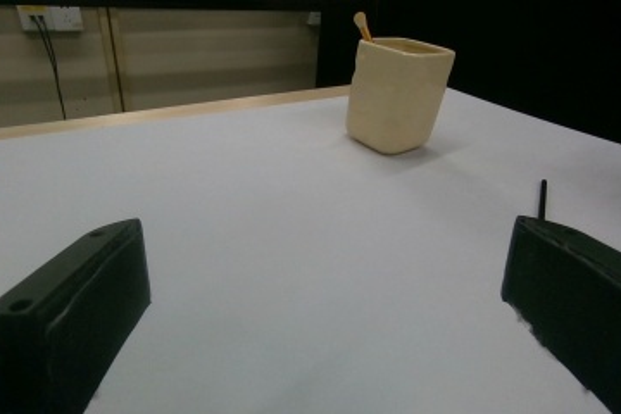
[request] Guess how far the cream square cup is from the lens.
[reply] About 14.4 inches.
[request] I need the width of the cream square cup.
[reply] 3.9 inches
